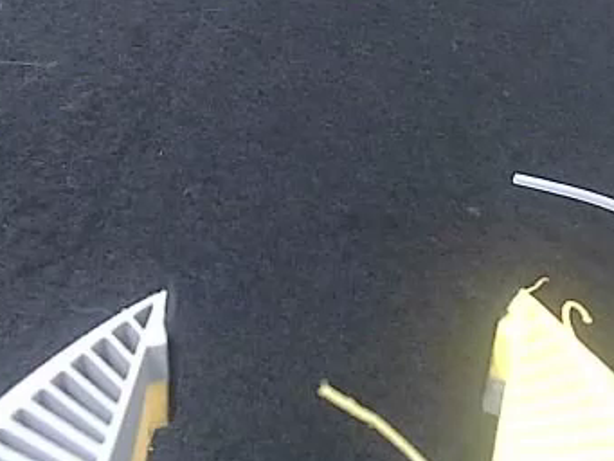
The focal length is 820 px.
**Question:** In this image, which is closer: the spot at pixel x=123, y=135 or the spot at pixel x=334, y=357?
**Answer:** the spot at pixel x=334, y=357

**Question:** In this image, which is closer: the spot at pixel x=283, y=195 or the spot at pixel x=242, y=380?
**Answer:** the spot at pixel x=242, y=380

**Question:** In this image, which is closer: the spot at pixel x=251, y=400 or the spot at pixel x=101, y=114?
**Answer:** the spot at pixel x=251, y=400

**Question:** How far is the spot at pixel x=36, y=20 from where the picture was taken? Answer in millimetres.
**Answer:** about 283 millimeters

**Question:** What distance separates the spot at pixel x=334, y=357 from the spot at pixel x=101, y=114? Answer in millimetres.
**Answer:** about 109 millimeters

